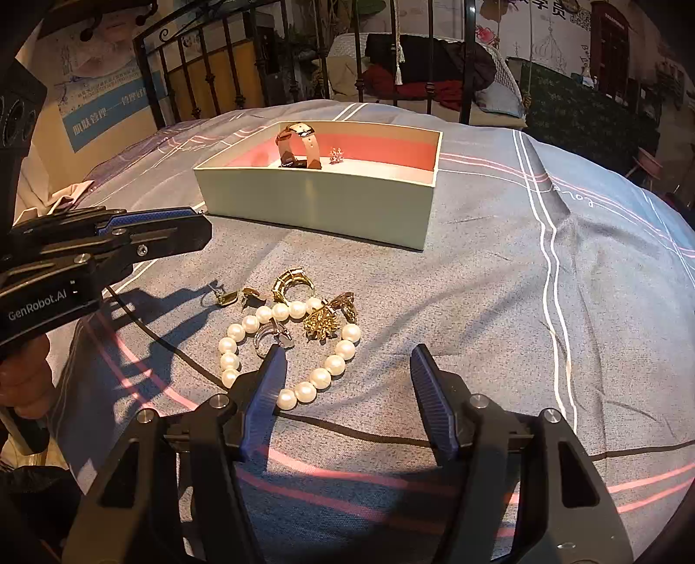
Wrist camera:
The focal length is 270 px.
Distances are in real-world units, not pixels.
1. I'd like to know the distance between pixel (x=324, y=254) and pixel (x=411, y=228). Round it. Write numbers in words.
two inches
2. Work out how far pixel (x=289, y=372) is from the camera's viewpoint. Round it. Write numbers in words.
five inches
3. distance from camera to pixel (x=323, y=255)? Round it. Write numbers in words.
seven inches
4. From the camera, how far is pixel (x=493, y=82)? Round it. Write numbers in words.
forty-one inches
